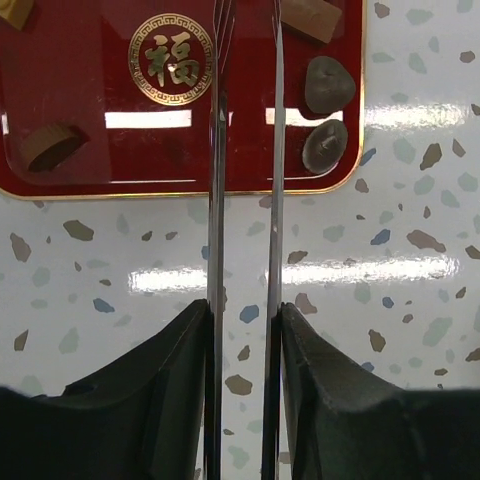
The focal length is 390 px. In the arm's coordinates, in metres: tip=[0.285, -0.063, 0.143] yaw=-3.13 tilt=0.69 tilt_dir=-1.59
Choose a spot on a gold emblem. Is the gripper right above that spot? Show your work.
Gold emblem: at (171, 47)
Spot straight below the gripper: (245, 249)
Gap right in the picture ≈ -0.046 m
Gap up in the picture ≈ 0.131 m
Picture right, in the arm's axes = (cos(yaw), sin(yaw)) = (cos(-3.13), sin(-3.13)) = (-1.000, -0.012)
Picture up, in the arm's axes = (-sin(yaw), cos(yaw)) = (0.012, -1.000)
Move = gap right × picture right + gap up × picture up = -0.046 × (-1.000, -0.012) + 0.131 × (0.012, -1.000) = (0.048, -0.130) m
Target = tip + move = (0.285, -0.063) + (0.048, -0.130) = (0.333, -0.193) m
Length of the move = √(0.048² + (-0.130)²) = 0.139 m
Lined up (within 0.02 m)? 0.139 ≥ 0.02, so no
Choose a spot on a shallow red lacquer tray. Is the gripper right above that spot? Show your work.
Shallow red lacquer tray: at (60, 70)
Spot straight below the gripper: (245, 249)
Gap right in the picture ≈ -0.118 m
Gap up in the picture ≈ 0.115 m
Picture right, in the arm's axes = (cos(yaw), sin(yaw)) = (cos(-3.13), sin(-3.13)) = (-1.000, -0.012)
Picture up, in the arm's axes = (-sin(yaw), cos(yaw)) = (0.012, -1.000)
Move = gap right × picture right + gap up × picture up = -0.118 × (-1.000, -0.012) + 0.115 × (0.012, -1.000) = (0.119, -0.114) m
Target = tip + move = (0.285, -0.063) + (0.119, -0.114) = (0.404, -0.177) m
Length of the move = √(0.119² + (-0.114)²) = 0.165 m
Lined up (within 0.02 m)? 0.165 ≥ 0.02, so no
